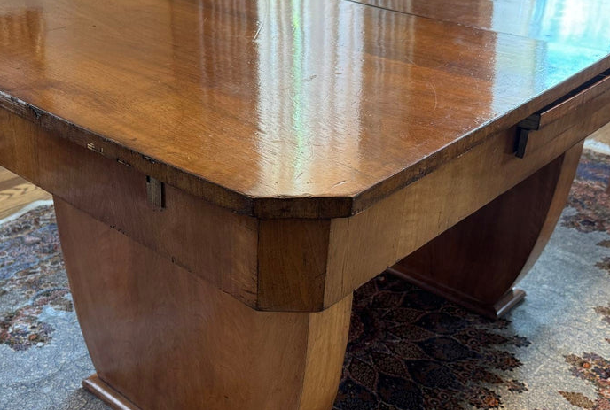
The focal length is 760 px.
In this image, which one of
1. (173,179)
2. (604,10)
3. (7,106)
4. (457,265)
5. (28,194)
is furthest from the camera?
(28,194)

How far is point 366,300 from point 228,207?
46.5 inches

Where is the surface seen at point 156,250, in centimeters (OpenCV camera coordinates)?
(-19, 6, 95)

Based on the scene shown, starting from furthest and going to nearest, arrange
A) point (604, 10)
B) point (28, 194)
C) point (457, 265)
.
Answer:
point (28, 194)
point (457, 265)
point (604, 10)

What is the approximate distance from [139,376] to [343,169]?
794 mm

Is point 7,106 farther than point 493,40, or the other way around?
point 493,40

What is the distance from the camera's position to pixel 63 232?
55.3 inches

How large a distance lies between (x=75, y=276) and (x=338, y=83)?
0.68 m

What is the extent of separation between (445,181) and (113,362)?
825 mm

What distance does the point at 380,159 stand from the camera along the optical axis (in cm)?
85

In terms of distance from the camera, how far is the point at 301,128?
0.92m

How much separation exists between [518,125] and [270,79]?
35 centimetres

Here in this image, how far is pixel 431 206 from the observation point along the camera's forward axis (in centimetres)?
97

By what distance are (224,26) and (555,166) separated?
0.79 meters

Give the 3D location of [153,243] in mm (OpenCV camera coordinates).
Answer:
(-189, 48, 950)

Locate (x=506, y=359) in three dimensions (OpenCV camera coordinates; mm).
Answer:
(454, 349, 1723)

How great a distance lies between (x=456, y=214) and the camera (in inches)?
41.0

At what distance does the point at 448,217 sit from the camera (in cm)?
102

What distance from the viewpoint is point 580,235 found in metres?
2.28

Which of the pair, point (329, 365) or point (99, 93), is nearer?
point (99, 93)

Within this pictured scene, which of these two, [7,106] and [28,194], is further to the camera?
[28,194]

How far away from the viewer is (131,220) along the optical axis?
96 cm

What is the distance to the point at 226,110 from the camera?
0.96 meters
